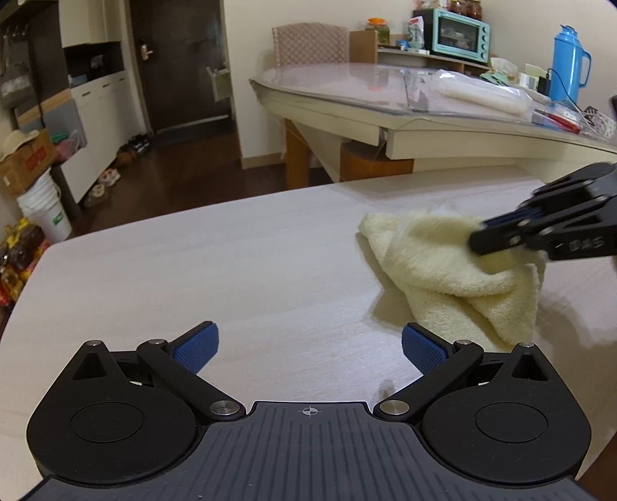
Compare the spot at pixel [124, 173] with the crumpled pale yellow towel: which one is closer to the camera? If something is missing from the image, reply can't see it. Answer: The crumpled pale yellow towel
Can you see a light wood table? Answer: Yes
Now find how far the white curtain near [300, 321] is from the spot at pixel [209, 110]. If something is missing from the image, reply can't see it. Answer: can't see it
